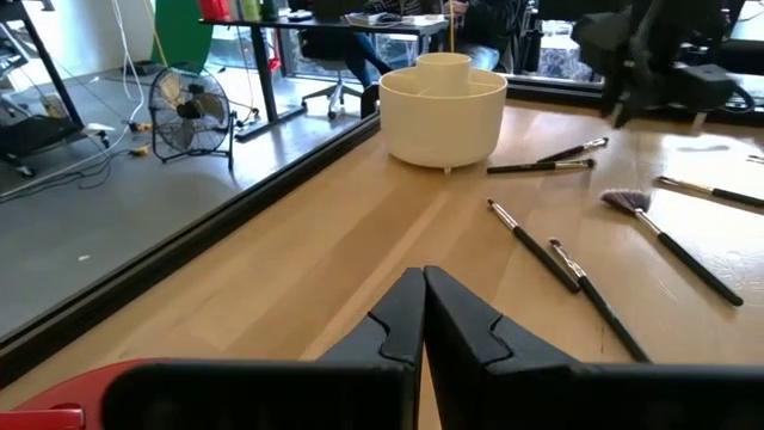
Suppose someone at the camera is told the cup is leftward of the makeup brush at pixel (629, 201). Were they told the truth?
yes
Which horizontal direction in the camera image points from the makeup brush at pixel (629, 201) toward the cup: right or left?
left
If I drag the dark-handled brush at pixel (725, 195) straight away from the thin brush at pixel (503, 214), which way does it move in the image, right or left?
right
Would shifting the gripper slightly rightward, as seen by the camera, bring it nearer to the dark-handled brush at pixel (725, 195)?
yes
